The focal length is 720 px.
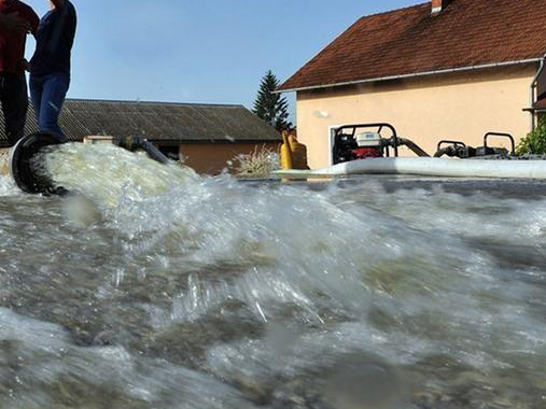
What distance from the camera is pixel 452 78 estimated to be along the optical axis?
22.9 meters

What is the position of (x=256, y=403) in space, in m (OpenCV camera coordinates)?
(-0.03, 0.32, 1.17)

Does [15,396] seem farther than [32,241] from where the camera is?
No

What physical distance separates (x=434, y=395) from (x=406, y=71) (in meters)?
23.1

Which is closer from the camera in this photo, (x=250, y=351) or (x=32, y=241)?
(x=250, y=351)

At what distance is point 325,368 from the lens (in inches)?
52.6

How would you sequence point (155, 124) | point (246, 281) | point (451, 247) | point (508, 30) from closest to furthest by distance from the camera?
point (246, 281), point (451, 247), point (508, 30), point (155, 124)

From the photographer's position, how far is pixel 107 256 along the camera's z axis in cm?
214

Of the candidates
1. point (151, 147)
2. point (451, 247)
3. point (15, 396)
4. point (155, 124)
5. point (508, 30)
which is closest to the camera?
point (15, 396)

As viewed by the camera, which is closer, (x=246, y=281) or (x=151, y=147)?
(x=246, y=281)

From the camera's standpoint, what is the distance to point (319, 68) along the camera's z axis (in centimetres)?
2669

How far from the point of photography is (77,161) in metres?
3.55

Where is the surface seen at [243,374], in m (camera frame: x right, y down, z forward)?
(-0.05, 0.30, 1.29)

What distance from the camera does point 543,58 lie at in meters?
20.7

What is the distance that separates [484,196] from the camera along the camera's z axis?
11.2 ft

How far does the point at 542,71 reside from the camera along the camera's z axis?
2141 cm

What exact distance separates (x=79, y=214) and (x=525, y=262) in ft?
5.42

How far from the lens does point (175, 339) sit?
1.47m

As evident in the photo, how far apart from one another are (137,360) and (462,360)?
23.6 inches

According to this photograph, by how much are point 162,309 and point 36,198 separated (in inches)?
74.3

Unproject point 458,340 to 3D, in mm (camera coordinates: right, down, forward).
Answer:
(364, 270, 1479)

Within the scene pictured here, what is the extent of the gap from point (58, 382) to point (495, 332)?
0.87 m

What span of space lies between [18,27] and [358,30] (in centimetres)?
2380
